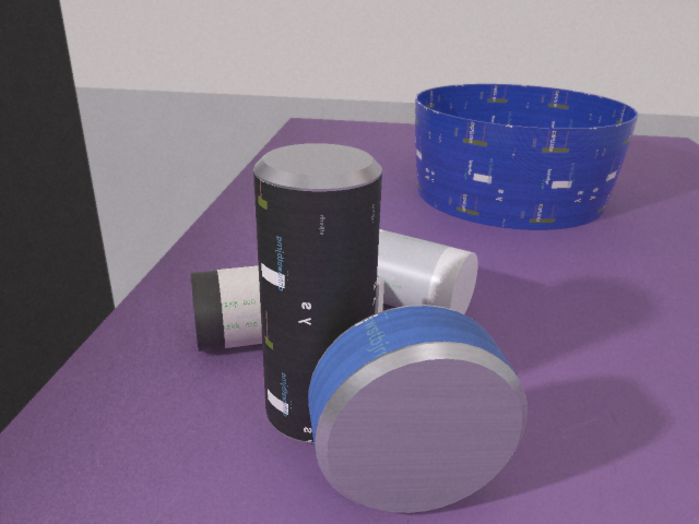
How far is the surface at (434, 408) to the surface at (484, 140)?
about 325 mm
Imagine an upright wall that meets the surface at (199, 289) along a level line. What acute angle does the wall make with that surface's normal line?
about 28 deg
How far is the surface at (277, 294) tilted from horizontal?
about 90 deg
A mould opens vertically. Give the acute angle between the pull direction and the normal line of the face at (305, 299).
about 90 deg
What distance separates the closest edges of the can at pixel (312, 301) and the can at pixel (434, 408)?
about 9 mm
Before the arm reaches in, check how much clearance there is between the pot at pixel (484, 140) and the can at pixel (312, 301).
about 253 mm
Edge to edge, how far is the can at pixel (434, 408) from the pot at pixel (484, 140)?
about 275 mm
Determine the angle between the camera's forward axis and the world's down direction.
about 63 deg
